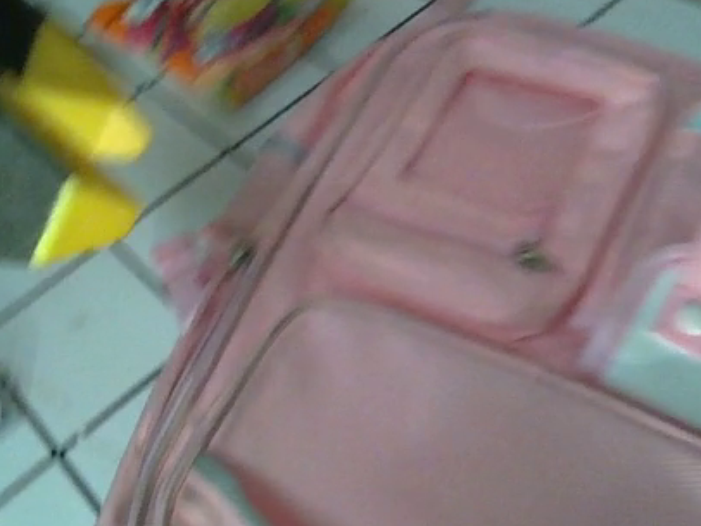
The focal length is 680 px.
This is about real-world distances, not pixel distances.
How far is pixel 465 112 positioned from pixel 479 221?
71 mm

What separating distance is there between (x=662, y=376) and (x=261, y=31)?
0.34 meters

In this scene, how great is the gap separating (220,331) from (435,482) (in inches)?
4.54

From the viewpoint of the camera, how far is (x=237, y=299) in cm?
30.7

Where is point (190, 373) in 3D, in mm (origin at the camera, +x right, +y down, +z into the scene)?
(-70, 48, 292)

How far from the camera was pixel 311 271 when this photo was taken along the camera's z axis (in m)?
0.31

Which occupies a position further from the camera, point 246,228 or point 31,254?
point 246,228

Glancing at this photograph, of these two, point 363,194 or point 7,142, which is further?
point 363,194

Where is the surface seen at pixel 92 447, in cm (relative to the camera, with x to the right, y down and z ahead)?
(-13.4, 9.5, 33.5)

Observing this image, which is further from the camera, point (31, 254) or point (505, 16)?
point (505, 16)

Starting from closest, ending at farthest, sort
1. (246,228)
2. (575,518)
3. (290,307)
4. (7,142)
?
(7,142) → (575,518) → (290,307) → (246,228)

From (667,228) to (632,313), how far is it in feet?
0.16

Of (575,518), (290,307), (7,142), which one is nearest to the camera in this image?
(7,142)

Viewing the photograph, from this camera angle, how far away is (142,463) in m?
0.28

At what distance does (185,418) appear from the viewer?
28.1 centimetres

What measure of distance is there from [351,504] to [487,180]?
159 millimetres

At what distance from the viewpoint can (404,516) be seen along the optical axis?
0.788 ft

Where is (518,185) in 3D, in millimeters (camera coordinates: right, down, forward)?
(74, -34, 317)

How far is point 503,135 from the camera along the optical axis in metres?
0.34

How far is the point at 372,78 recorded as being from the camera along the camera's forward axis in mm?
373

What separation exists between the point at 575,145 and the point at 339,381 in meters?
0.16

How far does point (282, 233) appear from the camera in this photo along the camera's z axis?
1.067 feet

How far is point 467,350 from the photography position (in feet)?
0.88
